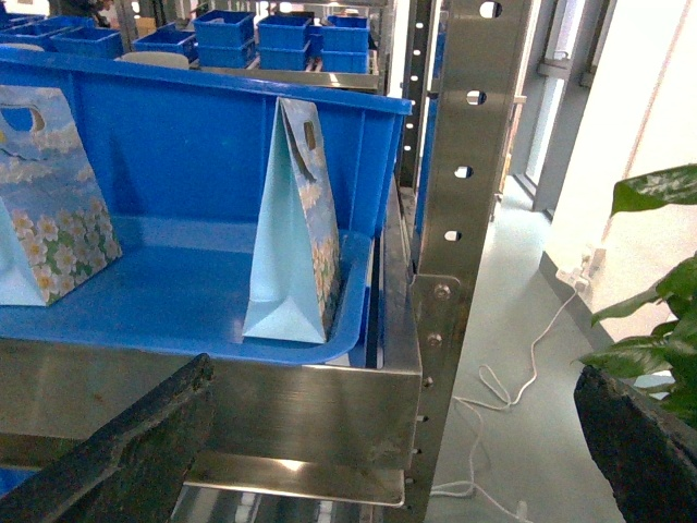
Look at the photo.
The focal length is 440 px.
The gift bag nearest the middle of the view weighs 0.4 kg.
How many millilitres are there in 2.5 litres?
There are 2,500 millilitres in 2.5 litres.
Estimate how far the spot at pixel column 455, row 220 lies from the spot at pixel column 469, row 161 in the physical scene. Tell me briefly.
About 1.8 inches, straight-line.
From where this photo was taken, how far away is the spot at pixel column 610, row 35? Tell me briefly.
Looks like 63.8 inches.
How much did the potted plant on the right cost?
I can't tell the plant's price from a photo.
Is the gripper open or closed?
Open
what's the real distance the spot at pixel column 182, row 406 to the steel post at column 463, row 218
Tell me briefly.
Approximately 10.7 inches.
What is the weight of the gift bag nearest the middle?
0.4 kg
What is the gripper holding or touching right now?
Nothing
